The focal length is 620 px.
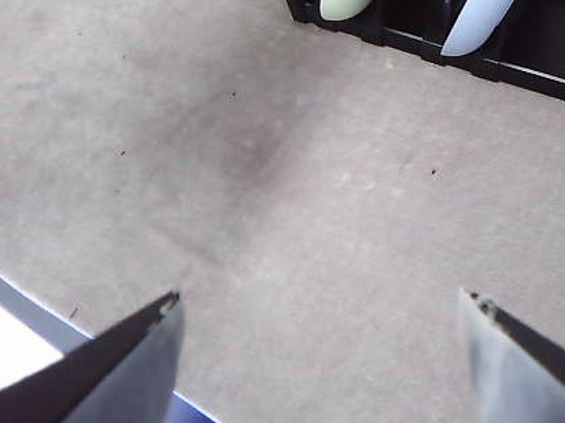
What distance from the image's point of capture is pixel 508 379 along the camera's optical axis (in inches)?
4.23

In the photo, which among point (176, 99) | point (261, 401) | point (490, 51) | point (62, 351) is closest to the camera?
point (261, 401)

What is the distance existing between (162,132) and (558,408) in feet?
1.81

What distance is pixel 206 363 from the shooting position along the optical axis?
497 millimetres

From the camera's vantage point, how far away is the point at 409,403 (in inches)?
17.32

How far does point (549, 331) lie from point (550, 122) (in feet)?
0.58

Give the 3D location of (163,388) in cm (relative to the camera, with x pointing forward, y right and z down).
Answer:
(12.0, -2.2, 3.3)

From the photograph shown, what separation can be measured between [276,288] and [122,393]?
1.336 feet

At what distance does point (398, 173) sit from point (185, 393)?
245 mm

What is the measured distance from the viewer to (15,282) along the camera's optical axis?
583 mm

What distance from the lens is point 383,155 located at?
20.81 inches

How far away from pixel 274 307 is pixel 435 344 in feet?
0.42

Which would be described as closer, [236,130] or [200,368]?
[200,368]

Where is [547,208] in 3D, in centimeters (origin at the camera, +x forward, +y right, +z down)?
(46.7, 20.6, -0.2)

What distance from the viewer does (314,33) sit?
1.999ft

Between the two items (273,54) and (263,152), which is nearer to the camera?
(263,152)

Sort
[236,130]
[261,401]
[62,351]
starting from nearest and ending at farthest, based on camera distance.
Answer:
[261,401], [62,351], [236,130]

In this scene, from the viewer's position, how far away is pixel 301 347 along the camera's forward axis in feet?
1.57

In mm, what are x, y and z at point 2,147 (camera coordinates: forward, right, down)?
(660, -286, -67)

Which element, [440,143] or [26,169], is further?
[26,169]

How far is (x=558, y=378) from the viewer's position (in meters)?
0.09

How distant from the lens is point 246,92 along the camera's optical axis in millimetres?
601

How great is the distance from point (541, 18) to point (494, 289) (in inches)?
10.02
